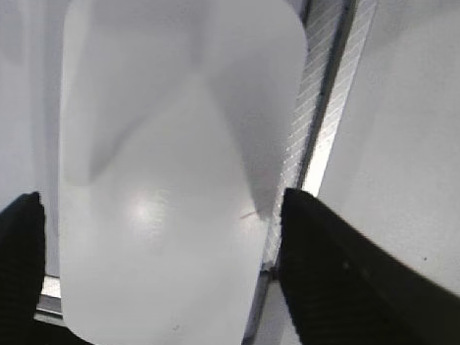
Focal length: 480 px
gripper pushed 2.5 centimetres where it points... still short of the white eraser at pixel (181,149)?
No

